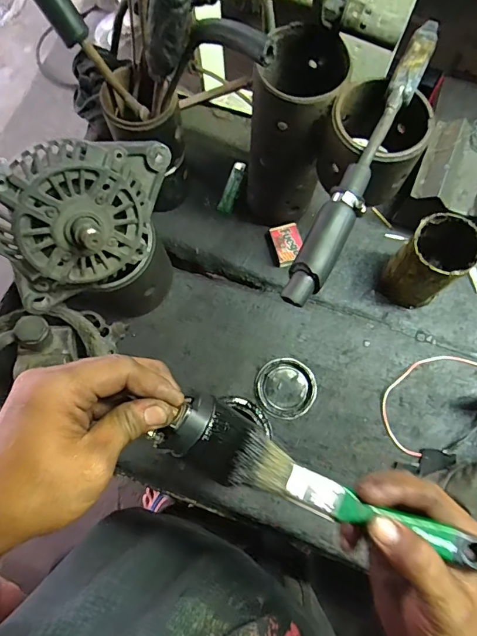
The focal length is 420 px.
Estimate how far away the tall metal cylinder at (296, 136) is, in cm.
48.3
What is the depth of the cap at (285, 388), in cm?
53.5
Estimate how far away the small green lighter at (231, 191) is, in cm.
60.4
